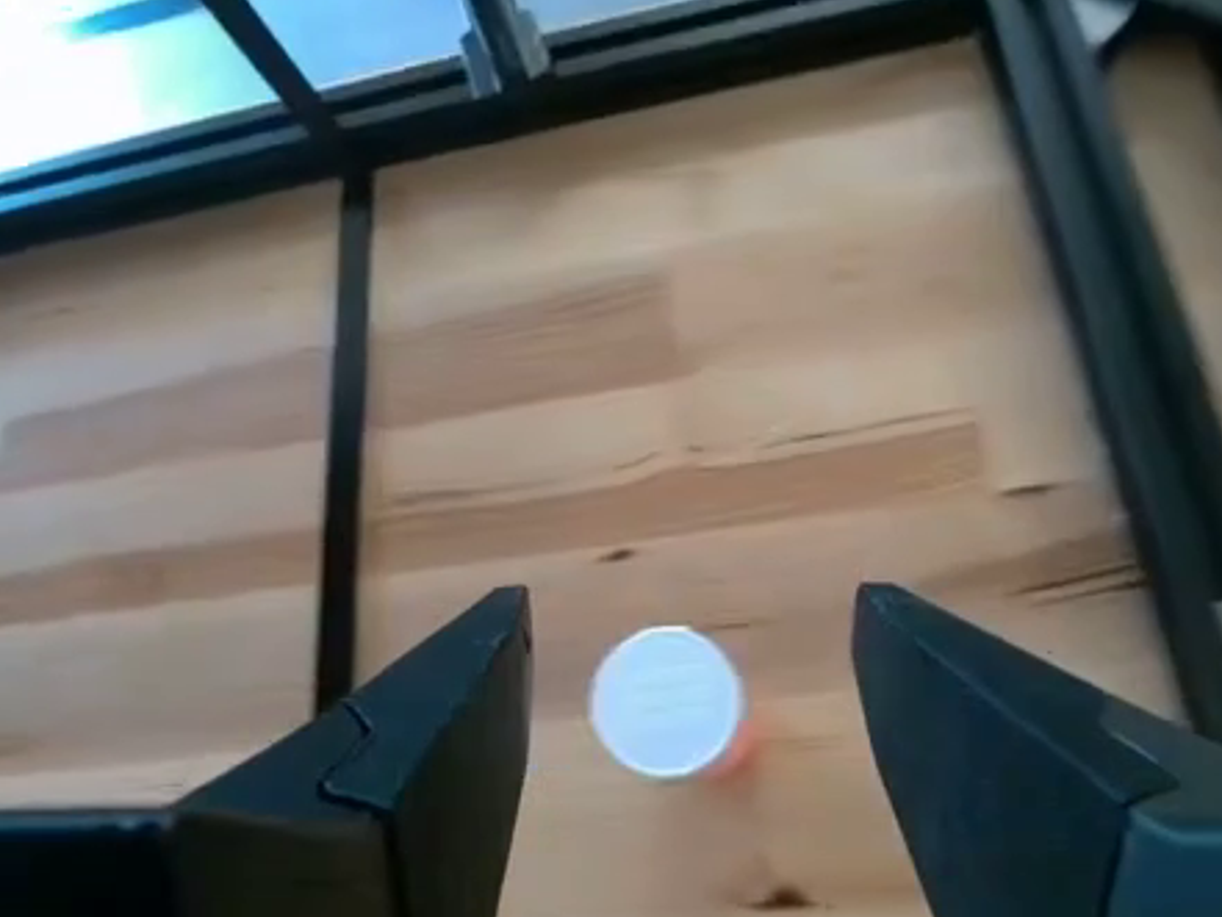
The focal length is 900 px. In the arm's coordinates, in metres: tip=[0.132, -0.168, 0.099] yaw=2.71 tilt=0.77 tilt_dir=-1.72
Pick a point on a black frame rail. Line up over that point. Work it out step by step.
Black frame rail: pixel (829, 18)
Going straight down, the gripper lands at: (794, 721)
Error right in the picture: about 0.025 m
Error up in the picture: about 0.204 m
Picture right, in the arm's axes = (cos(yaw), sin(yaw)) = (cos(2.71), sin(2.71)) = (-0.908, 0.418)
Picture up, in the arm's axes = (-sin(yaw), cos(yaw)) = (-0.418, -0.908)
Move = error right * picture right + error up * picture up = 0.025 * (-0.908, 0.418) + 0.204 * (-0.418, -0.908) = (-0.108, -0.175) m
New position = tip + move = (0.132, -0.168) + (-0.108, -0.175) = (0.024, -0.343) m
Distance to move = sqrt((-0.108)^2 + (-0.175)^2) = 0.206 m
Already lined up (within 0.02 m)? 0.206 >= 0.02, so no
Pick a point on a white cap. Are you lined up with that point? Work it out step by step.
White cap: pixel (655, 741)
Going straight down, the gripper lands at: (794, 721)
Error right in the picture: about -0.020 m
Error up in the picture: about -0.010 m
Picture right, in the arm's axes = (cos(yaw), sin(yaw)) = (cos(2.71), sin(2.71)) = (-0.908, 0.418)
Picture up, in the arm's axes = (-sin(yaw), cos(yaw)) = (-0.418, -0.908)
Move = error right * picture right + error up * picture up = -0.020 * (-0.908, 0.418) + (-0.010) * (-0.418, -0.908) = (0.022, 0.001) m
New position = tip + move = (0.132, -0.168) + (0.022, 0.001) = (0.154, -0.167) m
Distance to move = sqrt(0.022^2 + 0.001^2) = 0.022 m
Lined up (within 0.02 m)? 0.022 >= 0.02, so no
